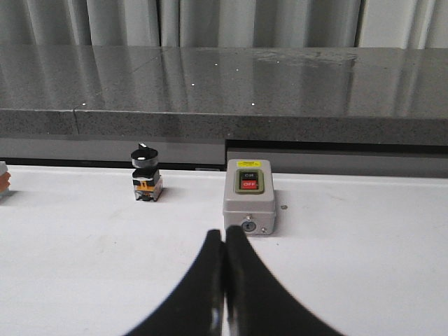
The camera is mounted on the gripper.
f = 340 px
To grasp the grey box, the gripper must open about 5.6 cm.
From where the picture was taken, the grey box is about 38.2 cm away.
